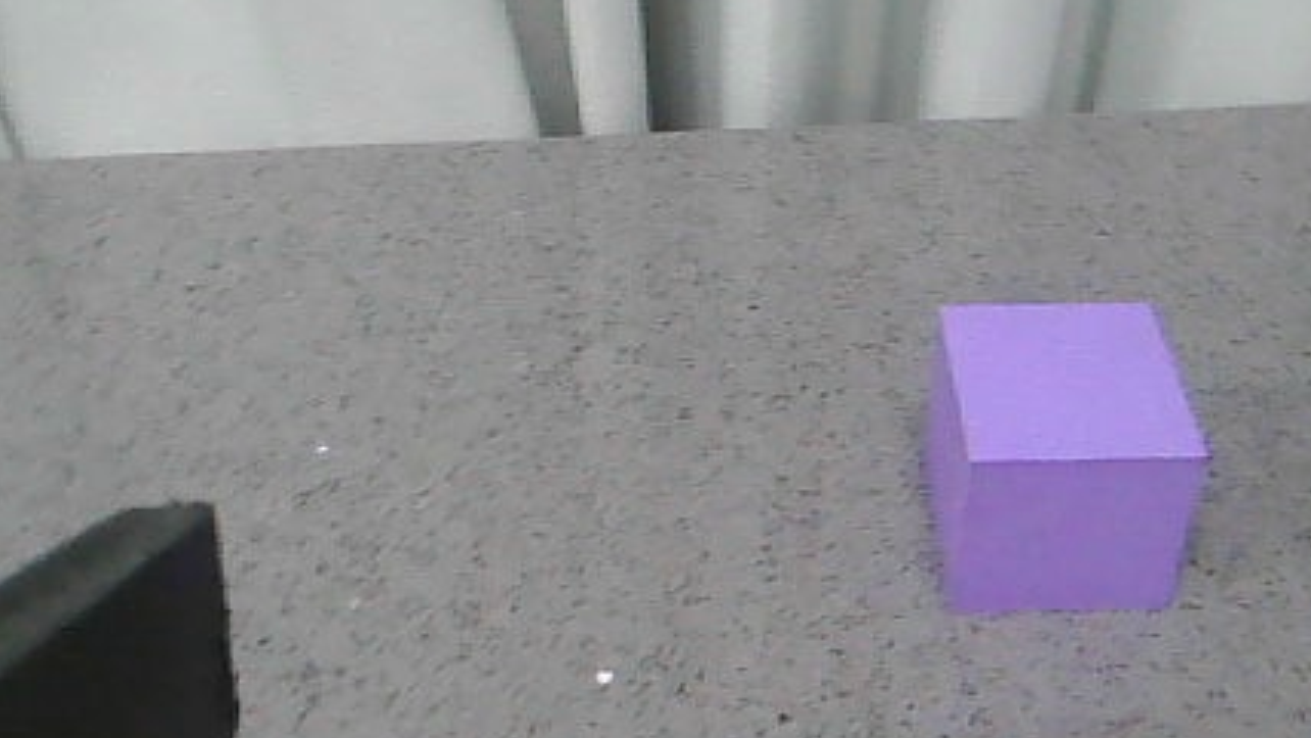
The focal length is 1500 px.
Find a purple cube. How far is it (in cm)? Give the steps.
Location: (1067, 451)
Edges: (1065, 304), (1065, 607)
Size in pixels = 607 - 304 = 303 px
Real size: about 8.3 cm
Depth = focal length * real size / size in pixels = 1500 * 8.3 / 303 = 41.1 cm
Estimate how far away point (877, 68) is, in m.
0.65
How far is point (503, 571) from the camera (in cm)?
42.6
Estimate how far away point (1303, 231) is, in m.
0.55
